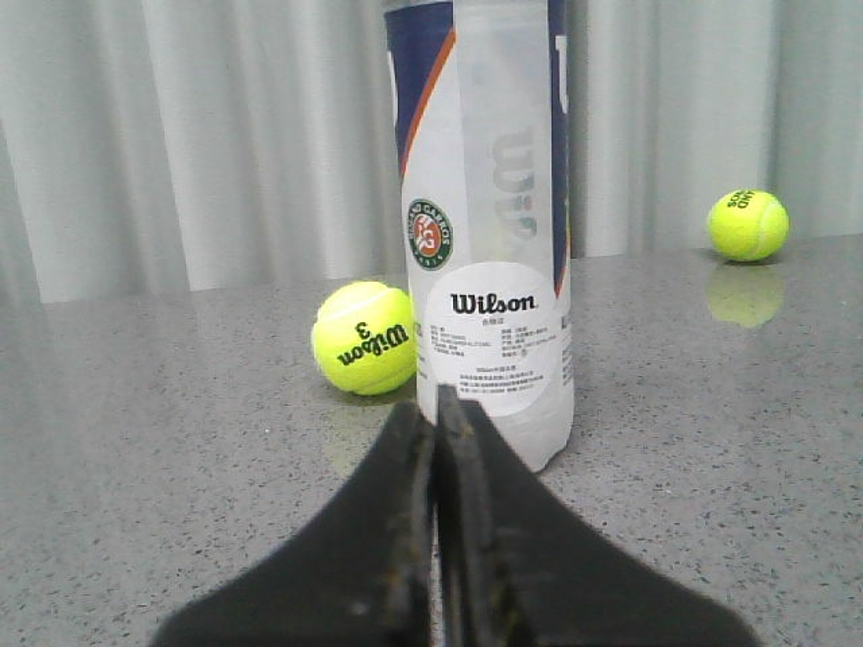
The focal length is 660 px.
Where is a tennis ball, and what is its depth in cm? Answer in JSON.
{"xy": [364, 344], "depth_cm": 36.5}
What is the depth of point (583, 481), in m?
0.29
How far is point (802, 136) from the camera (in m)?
0.69
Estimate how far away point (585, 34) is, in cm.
61.4
